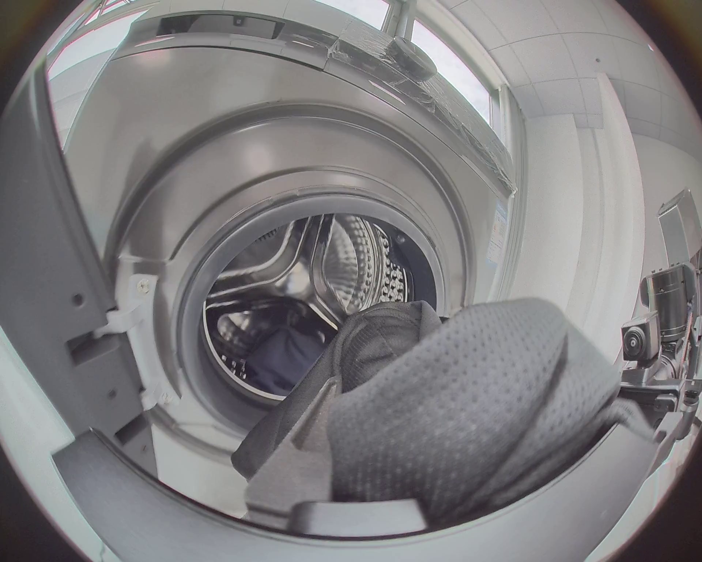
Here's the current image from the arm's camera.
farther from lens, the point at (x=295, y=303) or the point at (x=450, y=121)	The point at (x=295, y=303).
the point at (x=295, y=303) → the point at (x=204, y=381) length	32.3 cm.
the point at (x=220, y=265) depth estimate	12.0 cm.
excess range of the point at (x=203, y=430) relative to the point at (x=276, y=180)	2.1 cm.
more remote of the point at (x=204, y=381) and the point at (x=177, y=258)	The point at (x=204, y=381).
